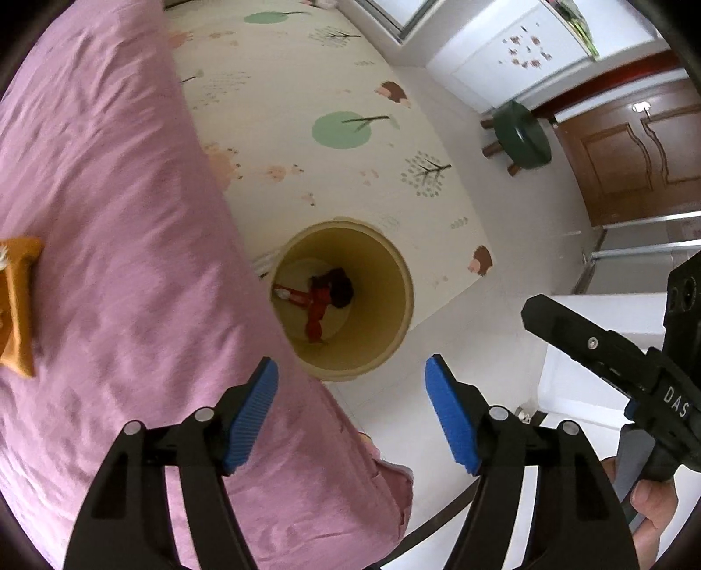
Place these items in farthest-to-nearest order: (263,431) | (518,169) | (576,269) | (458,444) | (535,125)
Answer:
1. (576,269)
2. (518,169)
3. (535,125)
4. (263,431)
5. (458,444)

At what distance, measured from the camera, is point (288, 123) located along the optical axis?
2.292 ft

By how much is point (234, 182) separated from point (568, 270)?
1797mm

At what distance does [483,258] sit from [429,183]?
36.1cm

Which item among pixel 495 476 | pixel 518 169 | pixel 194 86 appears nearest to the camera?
pixel 495 476

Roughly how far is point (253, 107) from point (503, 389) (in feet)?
4.800

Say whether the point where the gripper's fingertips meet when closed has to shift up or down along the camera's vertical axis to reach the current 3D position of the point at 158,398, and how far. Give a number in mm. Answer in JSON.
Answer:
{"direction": "down", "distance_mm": 44}

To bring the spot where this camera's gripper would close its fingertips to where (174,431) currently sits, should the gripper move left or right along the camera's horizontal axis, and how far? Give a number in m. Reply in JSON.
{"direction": "left", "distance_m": 0.059}

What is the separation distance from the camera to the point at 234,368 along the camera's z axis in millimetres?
176

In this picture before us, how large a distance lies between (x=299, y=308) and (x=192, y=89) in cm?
81.4

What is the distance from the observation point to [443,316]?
0.886 meters

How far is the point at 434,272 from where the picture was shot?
868mm

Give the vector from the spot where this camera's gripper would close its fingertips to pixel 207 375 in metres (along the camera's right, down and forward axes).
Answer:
(-0.104, 0.025, 0.037)

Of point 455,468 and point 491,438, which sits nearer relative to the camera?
point 491,438

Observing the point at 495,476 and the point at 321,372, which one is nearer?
the point at 495,476

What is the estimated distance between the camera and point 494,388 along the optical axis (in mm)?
990

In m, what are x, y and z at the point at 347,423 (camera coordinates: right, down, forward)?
(-0.006, 0.188, 0.354)

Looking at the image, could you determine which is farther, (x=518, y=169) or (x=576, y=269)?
(x=576, y=269)

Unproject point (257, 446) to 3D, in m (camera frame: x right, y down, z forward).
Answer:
(-0.071, 0.116, 0.171)

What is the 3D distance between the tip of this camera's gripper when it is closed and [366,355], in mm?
407

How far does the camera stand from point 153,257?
0.517ft

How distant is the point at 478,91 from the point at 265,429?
1.424 meters

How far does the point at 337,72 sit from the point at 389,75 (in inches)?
9.35

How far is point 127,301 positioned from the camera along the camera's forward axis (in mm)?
147

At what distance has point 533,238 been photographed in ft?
3.659

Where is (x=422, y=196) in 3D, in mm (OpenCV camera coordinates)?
(244, -327, 859)

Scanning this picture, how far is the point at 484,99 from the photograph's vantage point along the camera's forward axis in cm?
91.8
